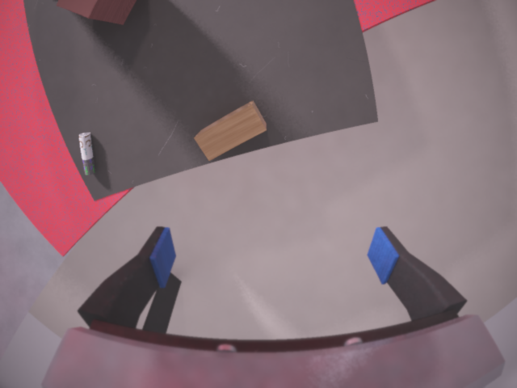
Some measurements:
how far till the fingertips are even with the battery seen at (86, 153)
Approximately 14.2 cm.

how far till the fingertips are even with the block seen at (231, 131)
Approximately 12.2 cm.

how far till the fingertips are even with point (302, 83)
Approximately 14.7 cm.

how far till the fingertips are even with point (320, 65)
Approximately 14.6 cm.

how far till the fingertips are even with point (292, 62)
Approximately 14.6 cm.

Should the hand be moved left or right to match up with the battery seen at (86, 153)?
Left.

